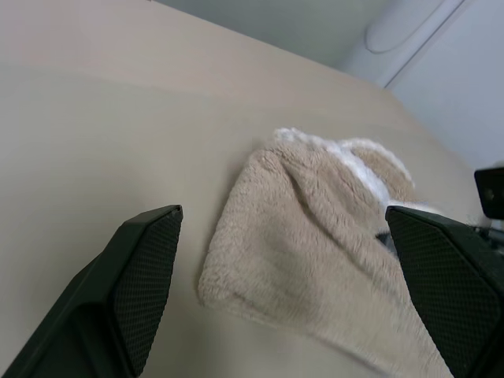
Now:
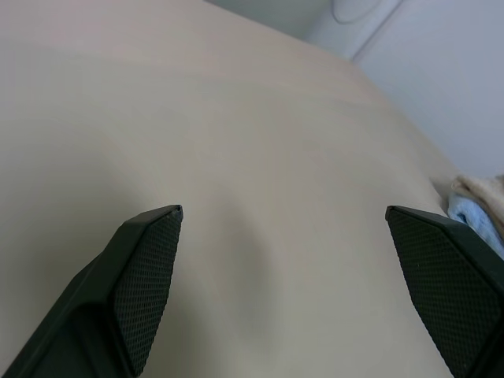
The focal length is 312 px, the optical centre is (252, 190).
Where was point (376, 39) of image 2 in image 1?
[409, 68]
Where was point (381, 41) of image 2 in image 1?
[414, 69]
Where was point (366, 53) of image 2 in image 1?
[399, 80]
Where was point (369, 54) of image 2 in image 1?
[402, 82]
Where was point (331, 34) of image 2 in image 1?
[363, 63]
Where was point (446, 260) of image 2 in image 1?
on the gripper
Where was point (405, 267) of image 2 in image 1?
on the gripper
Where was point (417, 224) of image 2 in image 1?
on the gripper
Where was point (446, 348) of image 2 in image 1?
on the gripper
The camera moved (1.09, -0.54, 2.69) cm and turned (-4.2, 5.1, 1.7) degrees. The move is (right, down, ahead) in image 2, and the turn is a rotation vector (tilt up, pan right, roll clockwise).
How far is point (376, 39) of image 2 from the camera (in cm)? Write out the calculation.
Match in image 1: (409, 68)
Lens distortion: small
Corrected for the turn = (409, 68) rotated by (4.2, -5.1, -1.7) degrees = (376, 42)
Disparity in y = 42 − 39 = 3 px, too small to triangulate
Estimated depth ≈ 84.6 cm
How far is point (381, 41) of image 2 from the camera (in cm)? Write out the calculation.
Match in image 1: (414, 69)
Lens distortion: small
Corrected for the turn = (414, 69) rotated by (4.2, -5.1, -1.7) degrees = (381, 43)
Disparity in y = 43 − 41 = 2 px, too small to triangulate
Estimated depth ≈ 84.5 cm
